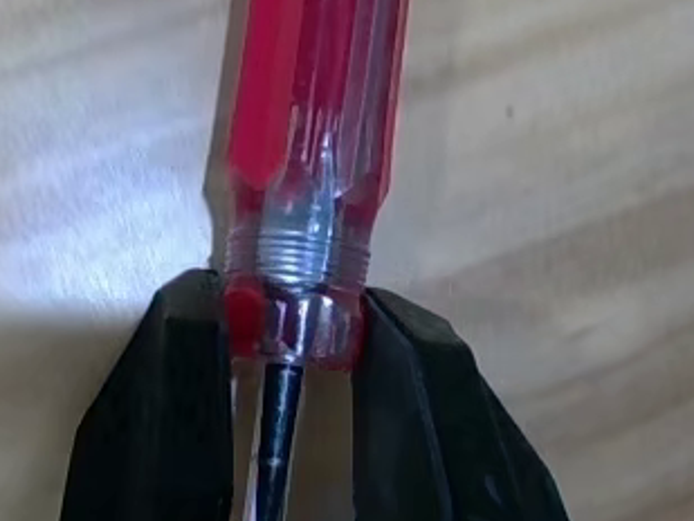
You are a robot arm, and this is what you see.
### Quick one: depth of the point at [135, 270]?
roughly 0.141 m

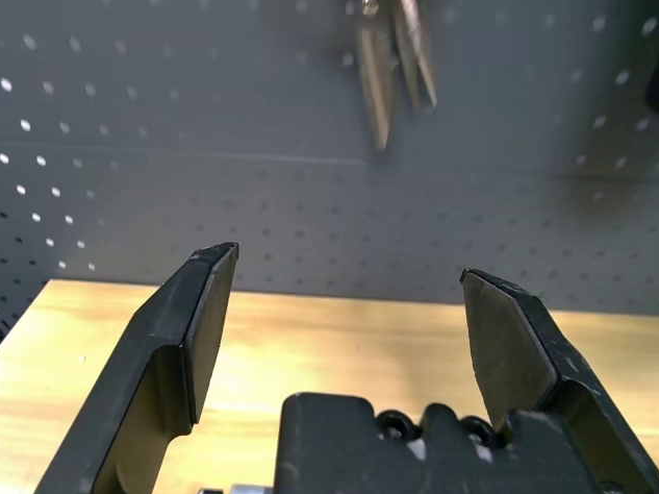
### Quick one: depth of the point at [403, 174]?
roughly 0.261 m

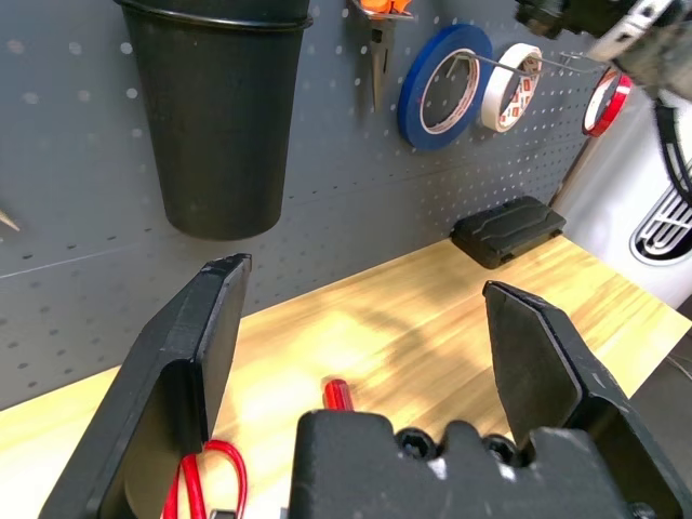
### Quick one: depth of the point at [402, 345]?
roughly 0.466 m

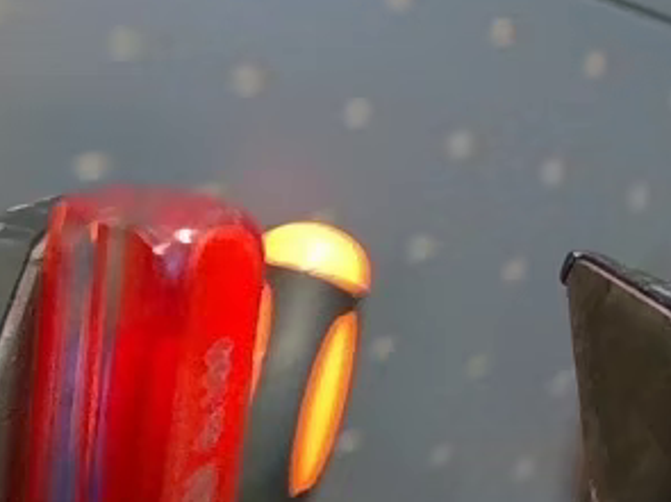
### Quick one: depth of the point at [401, 28]?
roughly 0.179 m

